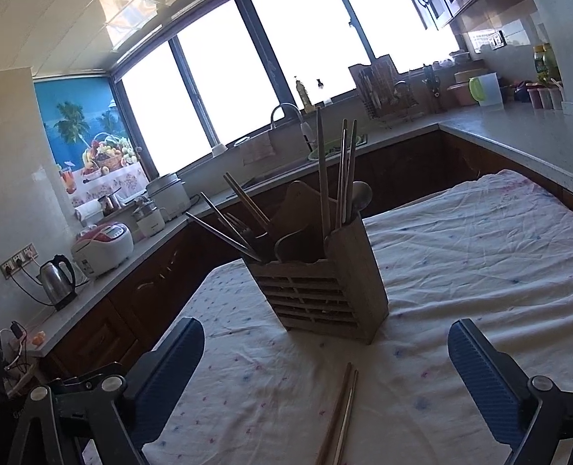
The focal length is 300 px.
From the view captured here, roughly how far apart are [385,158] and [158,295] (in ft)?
4.056

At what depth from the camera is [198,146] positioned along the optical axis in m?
2.290

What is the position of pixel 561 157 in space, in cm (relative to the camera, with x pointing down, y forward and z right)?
(-14.0, 35.9, 48.5)

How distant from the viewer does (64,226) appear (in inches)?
56.68

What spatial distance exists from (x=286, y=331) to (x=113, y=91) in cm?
272.5

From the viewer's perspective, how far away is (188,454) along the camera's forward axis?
258 millimetres

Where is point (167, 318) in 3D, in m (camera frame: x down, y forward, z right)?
(0.408, 1.336, -0.581)

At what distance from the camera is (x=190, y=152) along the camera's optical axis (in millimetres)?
2329

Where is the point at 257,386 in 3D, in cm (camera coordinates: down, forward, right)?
(18.3, 32.9, -3.9)

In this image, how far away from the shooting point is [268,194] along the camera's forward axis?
150.7 centimetres

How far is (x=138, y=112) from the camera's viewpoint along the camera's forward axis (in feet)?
7.514

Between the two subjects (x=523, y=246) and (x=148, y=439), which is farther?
(x=523, y=246)

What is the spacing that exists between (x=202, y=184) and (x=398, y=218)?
1892 millimetres

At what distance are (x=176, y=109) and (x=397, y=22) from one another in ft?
5.883

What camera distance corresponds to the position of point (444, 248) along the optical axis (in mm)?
407

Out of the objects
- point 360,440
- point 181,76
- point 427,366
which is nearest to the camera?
point 360,440

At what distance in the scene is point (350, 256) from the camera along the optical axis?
30.0 cm

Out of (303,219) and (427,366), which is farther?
(303,219)

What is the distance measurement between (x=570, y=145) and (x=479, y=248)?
34.1cm

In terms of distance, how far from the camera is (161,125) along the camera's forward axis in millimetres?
2297

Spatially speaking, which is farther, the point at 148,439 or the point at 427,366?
the point at 427,366

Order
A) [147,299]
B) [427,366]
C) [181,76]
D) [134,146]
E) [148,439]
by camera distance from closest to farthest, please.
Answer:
[148,439], [427,366], [147,299], [181,76], [134,146]

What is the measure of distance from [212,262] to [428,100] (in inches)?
61.89
